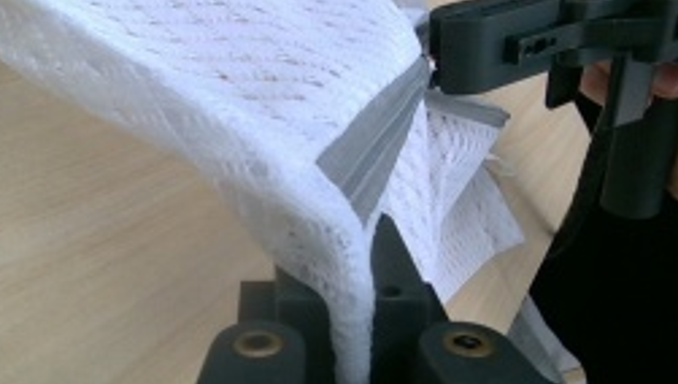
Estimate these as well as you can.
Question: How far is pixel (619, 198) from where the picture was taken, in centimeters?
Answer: about 27 centimeters

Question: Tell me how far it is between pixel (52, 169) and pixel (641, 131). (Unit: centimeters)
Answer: about 23 centimeters

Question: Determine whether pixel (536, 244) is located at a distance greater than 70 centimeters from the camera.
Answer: no

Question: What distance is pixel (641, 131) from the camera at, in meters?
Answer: about 0.25 meters

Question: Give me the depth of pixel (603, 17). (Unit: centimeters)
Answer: about 19 centimeters

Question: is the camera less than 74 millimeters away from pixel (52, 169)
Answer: no

